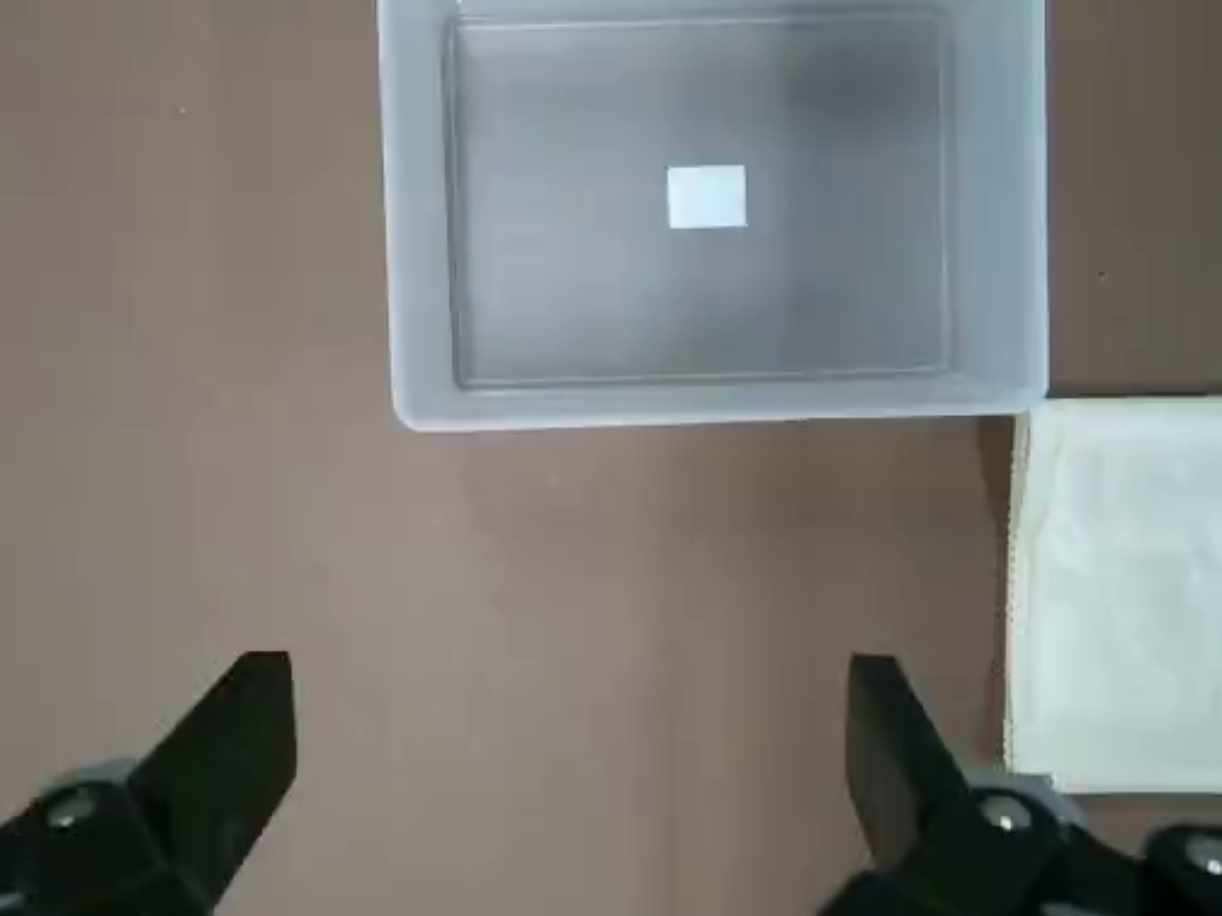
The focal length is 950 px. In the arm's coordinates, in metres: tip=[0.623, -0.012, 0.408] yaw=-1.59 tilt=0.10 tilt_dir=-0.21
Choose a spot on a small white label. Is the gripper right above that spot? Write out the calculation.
Small white label: pixel (705, 198)
Spot straight below the gripper: (611, 429)
Gap right in the image ≈ 0.057 m
Gap up in the image ≈ 0.138 m
Image right, in the arm's axes = (cos(yaw), sin(yaw)) = (cos(-1.59), sin(-1.59)) = (-0.019, -1.000)
Image up, in the arm's axes = (-sin(yaw), cos(yaw)) = (1.000, -0.019)
Move = gap right × image right + gap up × image up = 0.057 × (-0.019, -1.000) + 0.138 × (1.000, -0.019) = (0.137, -0.060) m
New position = tip + move = (0.623, -0.012) + (0.137, -0.060) = (0.760, -0.072) m
Distance to move = √(0.137² + (-0.060)²) = 0.150 m
Lined up (within 0.02 m)? 0.150 ≥ 0.02, so no
